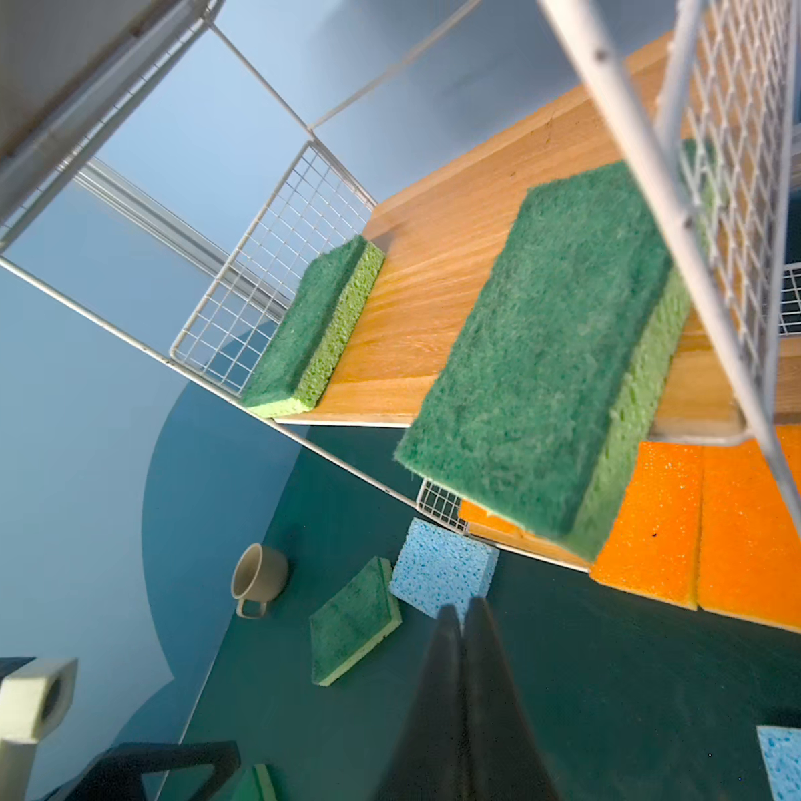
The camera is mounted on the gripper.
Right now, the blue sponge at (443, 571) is 37 centimetres from the gripper tips.
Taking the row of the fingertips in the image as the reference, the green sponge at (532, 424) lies above it.
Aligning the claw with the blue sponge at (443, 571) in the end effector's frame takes 1 centimetre left and 27 centimetres down.
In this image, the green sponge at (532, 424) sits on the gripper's right.
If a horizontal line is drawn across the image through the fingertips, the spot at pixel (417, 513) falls above it.
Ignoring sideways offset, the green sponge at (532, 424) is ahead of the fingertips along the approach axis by 4 centimetres.
